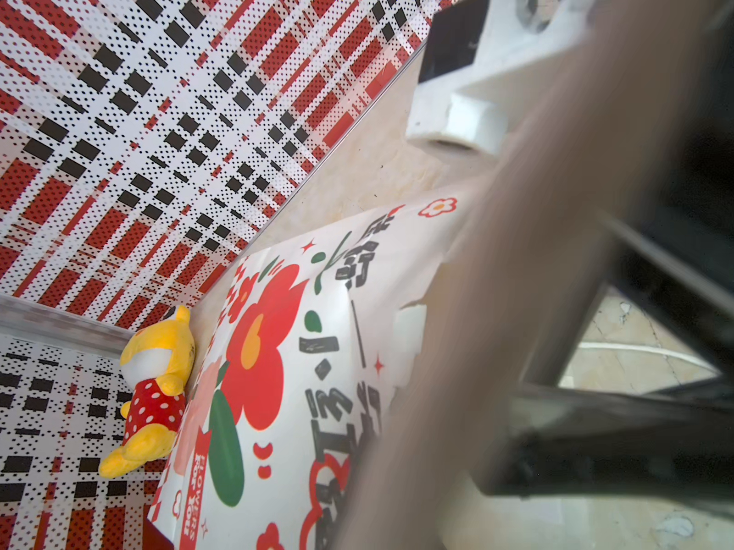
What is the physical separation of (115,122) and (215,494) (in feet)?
1.576

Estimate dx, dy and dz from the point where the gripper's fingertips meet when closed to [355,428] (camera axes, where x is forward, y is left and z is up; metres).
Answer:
(0.014, 0.008, 0.001)

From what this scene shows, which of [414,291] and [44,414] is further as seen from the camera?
[44,414]

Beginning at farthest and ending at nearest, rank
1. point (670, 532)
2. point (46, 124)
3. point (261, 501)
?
point (46, 124) > point (670, 532) > point (261, 501)

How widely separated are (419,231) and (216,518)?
15.6 centimetres

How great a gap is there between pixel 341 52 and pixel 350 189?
0.240m

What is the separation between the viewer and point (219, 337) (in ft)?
0.692

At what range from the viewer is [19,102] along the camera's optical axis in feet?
1.258

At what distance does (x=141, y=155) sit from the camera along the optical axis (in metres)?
0.466

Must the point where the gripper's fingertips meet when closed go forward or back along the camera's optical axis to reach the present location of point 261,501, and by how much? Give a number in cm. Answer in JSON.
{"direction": "forward", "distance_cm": 3.9}

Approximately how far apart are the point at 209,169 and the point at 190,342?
260 millimetres

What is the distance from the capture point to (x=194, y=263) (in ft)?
1.922

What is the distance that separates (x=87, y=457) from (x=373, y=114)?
613 millimetres

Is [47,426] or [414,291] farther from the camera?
[47,426]

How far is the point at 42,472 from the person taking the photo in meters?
0.391

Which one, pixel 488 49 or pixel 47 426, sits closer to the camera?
pixel 488 49

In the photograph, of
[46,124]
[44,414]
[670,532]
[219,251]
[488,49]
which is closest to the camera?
[488,49]

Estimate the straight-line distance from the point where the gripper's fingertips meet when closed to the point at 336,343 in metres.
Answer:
0.043

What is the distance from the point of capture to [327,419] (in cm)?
11.8

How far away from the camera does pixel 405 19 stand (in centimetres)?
53.8

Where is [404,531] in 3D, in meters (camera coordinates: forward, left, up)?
(0.056, -0.007, -0.044)

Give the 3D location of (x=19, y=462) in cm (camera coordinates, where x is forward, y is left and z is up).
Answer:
(38.5, 40.3, -20.4)

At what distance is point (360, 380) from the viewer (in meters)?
0.110

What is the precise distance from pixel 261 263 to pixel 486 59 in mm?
175

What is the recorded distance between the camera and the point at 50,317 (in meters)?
0.500

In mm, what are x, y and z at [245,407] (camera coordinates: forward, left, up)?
(162, 62, -63)

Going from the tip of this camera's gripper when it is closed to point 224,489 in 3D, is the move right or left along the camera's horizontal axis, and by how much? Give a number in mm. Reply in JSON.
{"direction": "left", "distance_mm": 73}
